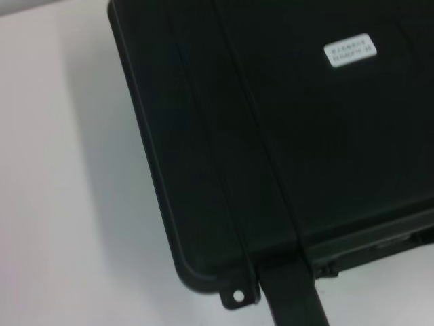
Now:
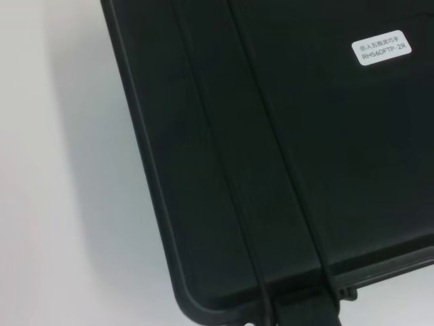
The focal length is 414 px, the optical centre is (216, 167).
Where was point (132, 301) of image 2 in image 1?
[140, 285]
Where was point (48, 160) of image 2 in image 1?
[65, 161]
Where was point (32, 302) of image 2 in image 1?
[51, 286]
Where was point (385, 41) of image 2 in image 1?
[353, 44]
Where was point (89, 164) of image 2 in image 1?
[101, 164]
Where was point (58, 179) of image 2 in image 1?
[74, 178]
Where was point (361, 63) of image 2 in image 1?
[332, 65]
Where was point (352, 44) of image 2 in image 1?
[325, 47]
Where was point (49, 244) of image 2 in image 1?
[67, 235]
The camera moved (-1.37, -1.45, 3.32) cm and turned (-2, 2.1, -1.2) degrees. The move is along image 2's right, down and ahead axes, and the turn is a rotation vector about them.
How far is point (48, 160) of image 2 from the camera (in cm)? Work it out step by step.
In image 1: (65, 161)
Lens distortion: small
Corrected for the turn = (65, 161) rotated by (2, -2.1, 1.2) degrees = (48, 143)
Disparity in y = 143 - 160 = -17 px
Pixels from centre = 143 - 167 = -24 px
Depth = (focal length · move down - pixels from centre · move ahead) / disparity = (414 · (-1.45) - (-24) · 3.32) / (-17) = (-600.3 - (-79.68)) / (-17) = -520.62 / (-17) = 30.6 cm
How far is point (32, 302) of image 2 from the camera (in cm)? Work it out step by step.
In image 1: (51, 286)
Lens distortion: small
Corrected for the turn = (51, 286) rotated by (2, -2.1, 1.2) degrees = (32, 269)
Disparity in y = 269 - 302 = -33 px
Pixels from centre = 269 - 167 = 102 px
Depth = (focal length · move down - pixels from centre · move ahead) / disparity = (414 · (-1.45) - 102 · 3.32) / (-33) = (-600.3 - 338.64) / (-33) = -938.94 / (-33) = 28.5 cm
